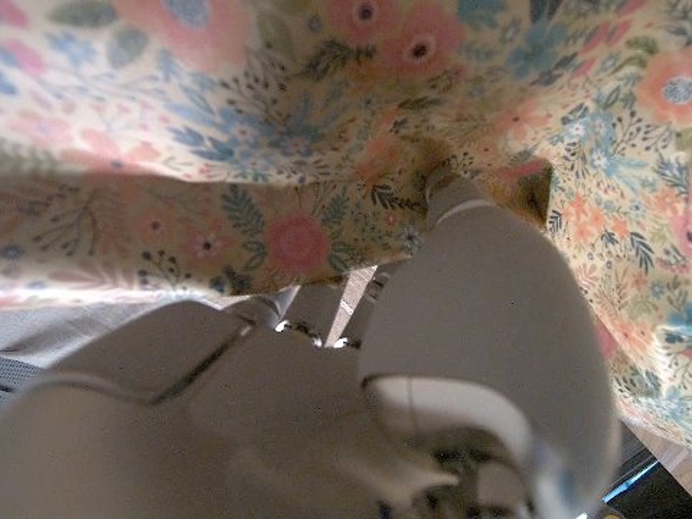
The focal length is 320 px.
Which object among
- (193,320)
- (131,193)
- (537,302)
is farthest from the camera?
(131,193)

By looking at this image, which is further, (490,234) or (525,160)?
(525,160)

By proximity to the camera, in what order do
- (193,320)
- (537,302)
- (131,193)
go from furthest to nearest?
1. (131,193)
2. (193,320)
3. (537,302)

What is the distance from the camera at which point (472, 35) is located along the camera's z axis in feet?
0.250

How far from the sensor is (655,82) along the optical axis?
8.1 cm

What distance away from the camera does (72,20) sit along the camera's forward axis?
0.225 ft

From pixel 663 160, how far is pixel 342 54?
0.099 m

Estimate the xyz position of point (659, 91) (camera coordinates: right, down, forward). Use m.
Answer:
(0.091, -0.045, 0.081)

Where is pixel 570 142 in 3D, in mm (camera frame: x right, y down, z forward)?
(83, -40, 107)

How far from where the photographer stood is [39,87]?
0.267 ft

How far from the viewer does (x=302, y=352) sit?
0.225 feet

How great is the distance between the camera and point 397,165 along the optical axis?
4.43 inches

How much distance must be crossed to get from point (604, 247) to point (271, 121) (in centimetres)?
12.2

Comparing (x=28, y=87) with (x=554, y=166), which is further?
(x=554, y=166)

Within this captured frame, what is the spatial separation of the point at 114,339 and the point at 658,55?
144mm

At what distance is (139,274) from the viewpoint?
0.107 meters

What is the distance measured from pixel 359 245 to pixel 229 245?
0.042 meters

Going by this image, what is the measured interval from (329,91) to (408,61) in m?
0.022

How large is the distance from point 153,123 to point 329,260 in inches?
2.31

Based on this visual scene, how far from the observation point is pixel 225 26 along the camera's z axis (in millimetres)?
70

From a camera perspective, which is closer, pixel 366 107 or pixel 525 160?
pixel 366 107

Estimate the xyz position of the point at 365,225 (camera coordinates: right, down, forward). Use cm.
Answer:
(0.8, -1.1, 11.7)

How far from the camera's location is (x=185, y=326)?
0.072 metres
